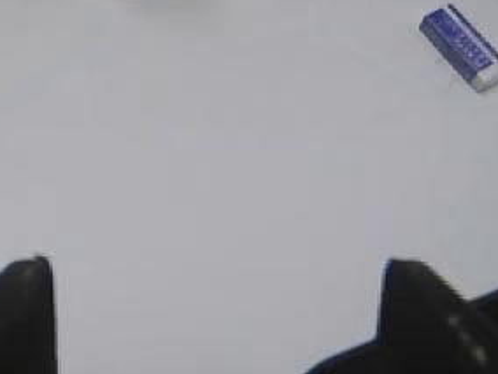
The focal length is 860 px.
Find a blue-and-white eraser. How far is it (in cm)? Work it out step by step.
Location: (448, 28)
Edges: (432, 13), (495, 81)
Apparent span = sqrt((495 - 432)^2 + (81 - 13)^2) = 93 px
Physical span: about 4.9 cm
Depth = focal length * physical span / apparent span = 860 * 4.9 / 93 = 45.3 cm
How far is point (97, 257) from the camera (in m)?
0.387
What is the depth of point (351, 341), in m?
0.377
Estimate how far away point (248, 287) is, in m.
0.386
